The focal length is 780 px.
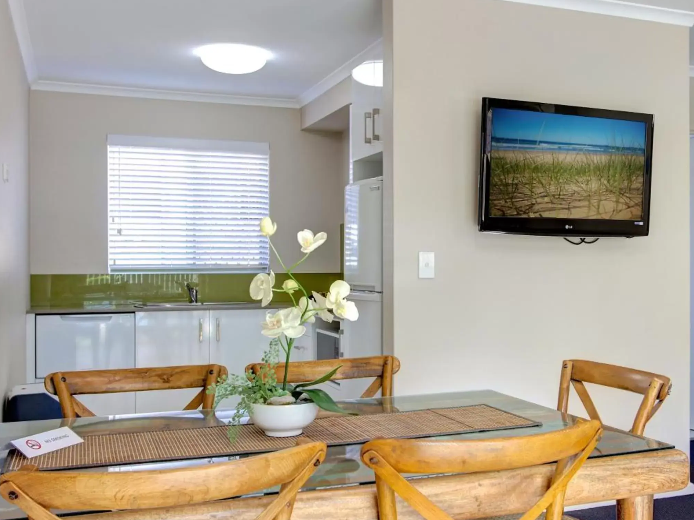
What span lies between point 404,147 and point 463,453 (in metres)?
2.17

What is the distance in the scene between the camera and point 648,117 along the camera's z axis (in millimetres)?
3681

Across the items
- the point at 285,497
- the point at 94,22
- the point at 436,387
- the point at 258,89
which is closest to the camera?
the point at 285,497

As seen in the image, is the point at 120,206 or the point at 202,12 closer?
the point at 202,12

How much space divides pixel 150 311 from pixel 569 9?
3.32 meters

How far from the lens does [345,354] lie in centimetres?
410

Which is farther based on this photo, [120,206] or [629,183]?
[120,206]

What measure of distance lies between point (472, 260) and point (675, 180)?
123cm

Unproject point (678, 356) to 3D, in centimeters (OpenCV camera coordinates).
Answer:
(171, 50, 390)

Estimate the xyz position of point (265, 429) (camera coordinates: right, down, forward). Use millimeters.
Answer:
(-198, 420, 1944)

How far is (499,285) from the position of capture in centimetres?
358

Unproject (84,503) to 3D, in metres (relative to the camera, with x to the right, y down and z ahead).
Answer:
(-0.40, 0.37, 1.22)

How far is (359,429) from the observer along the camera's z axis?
2.02 metres

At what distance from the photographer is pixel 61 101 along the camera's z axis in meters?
5.76

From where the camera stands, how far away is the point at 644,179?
371 centimetres

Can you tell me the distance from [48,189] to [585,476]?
16.2 ft

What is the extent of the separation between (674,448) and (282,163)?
4738 mm

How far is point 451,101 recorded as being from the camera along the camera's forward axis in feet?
11.4

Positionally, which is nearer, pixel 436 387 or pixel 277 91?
pixel 436 387

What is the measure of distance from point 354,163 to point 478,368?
1.48 metres

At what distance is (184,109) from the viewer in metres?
5.99

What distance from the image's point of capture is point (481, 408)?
231 centimetres

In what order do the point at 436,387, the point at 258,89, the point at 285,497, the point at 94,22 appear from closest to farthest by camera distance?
1. the point at 285,497
2. the point at 436,387
3. the point at 94,22
4. the point at 258,89
